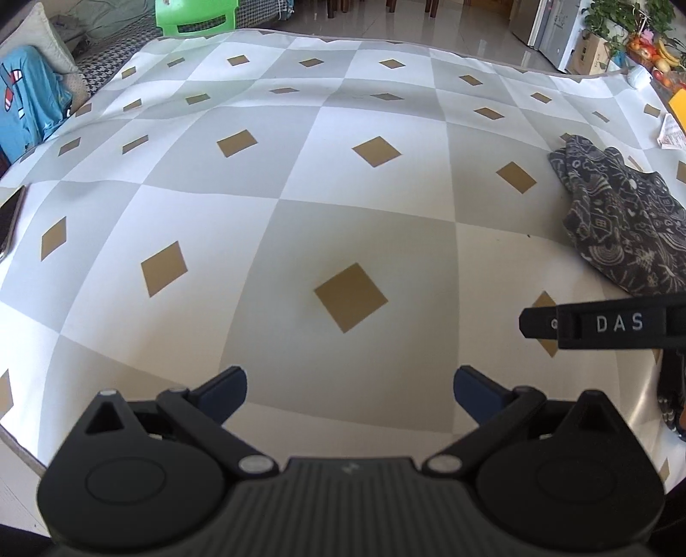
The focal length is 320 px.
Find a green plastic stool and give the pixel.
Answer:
[194,16]

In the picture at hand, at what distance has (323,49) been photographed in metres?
0.57

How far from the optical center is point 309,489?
0.163 feet

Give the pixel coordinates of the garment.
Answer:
(630,219)

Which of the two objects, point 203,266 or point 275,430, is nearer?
point 275,430

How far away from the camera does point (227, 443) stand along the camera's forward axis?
65mm

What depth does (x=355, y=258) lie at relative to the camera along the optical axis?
0.840ft

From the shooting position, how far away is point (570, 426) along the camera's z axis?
0.06 meters

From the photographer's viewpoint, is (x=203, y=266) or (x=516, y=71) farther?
(x=516, y=71)

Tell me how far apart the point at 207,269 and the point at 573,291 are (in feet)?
1.07

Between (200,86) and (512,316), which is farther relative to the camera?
(200,86)

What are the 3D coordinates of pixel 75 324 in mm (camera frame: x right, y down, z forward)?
(-243, 26, 205)

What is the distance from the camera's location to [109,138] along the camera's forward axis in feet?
1.15

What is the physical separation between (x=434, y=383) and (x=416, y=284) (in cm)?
7.9

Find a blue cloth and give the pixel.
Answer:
(26, 107)

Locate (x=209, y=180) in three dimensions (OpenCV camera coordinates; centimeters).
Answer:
(-15.0, -12.2, 30.1)

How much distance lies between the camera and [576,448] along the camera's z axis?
5.3 centimetres

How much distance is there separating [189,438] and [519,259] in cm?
28.0

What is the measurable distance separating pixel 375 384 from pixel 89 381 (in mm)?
229

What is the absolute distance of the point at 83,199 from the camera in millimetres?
264
